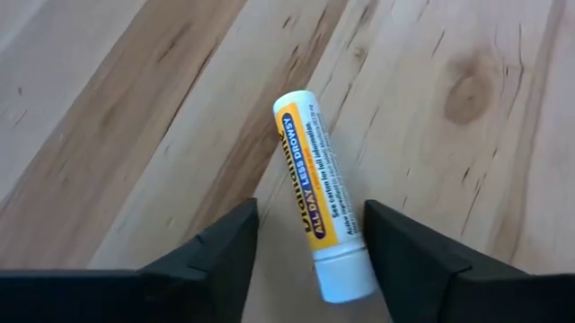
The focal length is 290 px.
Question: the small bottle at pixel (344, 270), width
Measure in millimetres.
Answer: roughly 17 millimetres

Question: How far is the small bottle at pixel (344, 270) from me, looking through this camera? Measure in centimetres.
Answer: About 9.3 centimetres.

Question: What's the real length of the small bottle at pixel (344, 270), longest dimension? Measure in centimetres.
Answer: I make the small bottle at pixel (344, 270) about 7.3 centimetres.

